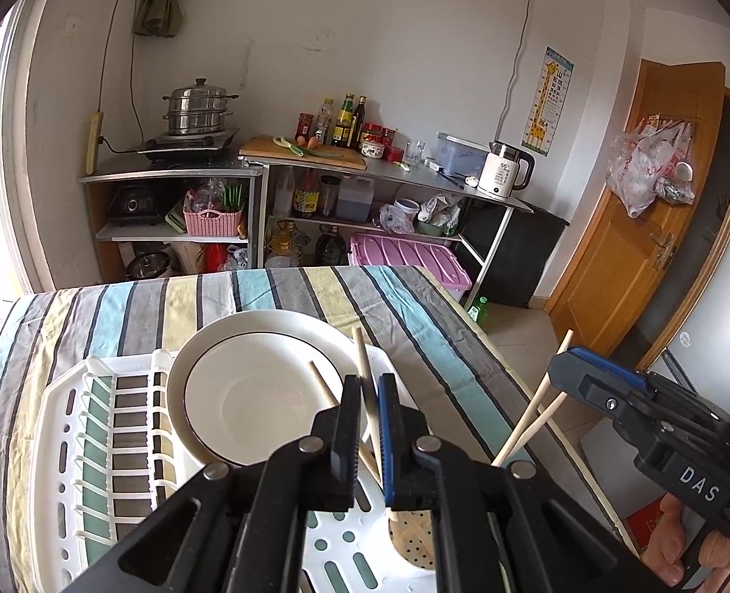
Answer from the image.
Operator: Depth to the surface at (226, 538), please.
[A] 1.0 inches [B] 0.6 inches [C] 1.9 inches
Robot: [C]
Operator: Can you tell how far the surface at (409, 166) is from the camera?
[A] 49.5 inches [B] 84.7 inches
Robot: [A]
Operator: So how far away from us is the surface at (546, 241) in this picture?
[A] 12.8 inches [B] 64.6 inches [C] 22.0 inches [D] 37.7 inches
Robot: [B]
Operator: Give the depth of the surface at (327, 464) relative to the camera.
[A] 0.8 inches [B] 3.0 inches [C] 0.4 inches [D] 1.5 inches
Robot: [B]
